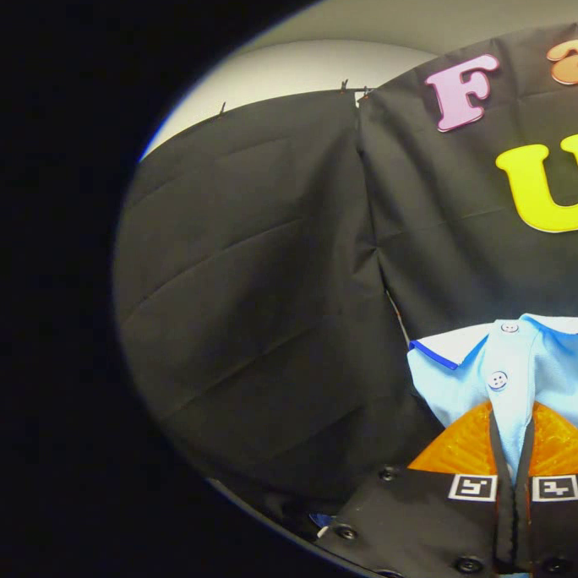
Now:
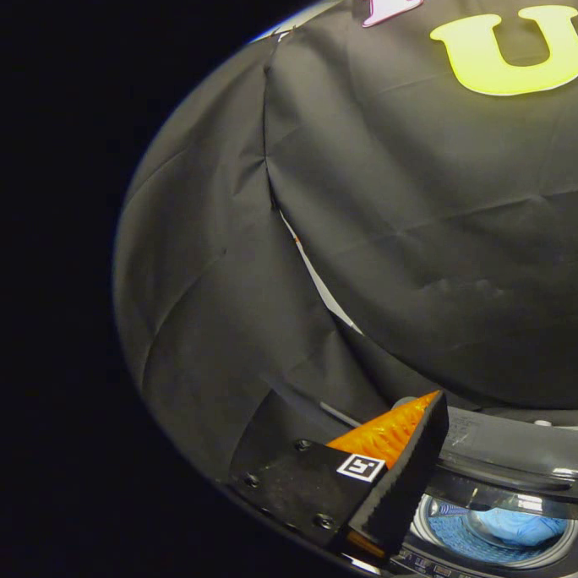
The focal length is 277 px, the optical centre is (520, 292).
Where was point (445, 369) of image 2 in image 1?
hidden
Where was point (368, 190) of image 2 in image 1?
[458, 294]
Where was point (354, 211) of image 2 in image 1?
[446, 306]
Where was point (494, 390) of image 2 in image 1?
hidden
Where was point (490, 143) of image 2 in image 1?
[544, 271]
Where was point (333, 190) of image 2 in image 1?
[432, 288]
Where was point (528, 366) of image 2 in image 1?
hidden
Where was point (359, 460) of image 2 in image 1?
on the gripper
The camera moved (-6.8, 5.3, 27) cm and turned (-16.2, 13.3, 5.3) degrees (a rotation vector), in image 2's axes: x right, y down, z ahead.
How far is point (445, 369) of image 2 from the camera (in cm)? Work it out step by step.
Match in image 1: hidden, so can't triangulate
Depth ≈ 81.6 cm
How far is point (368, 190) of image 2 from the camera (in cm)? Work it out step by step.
Match in image 1: (458, 294)
Lens distortion: too large to triangulate
Depth ≈ 50.1 cm
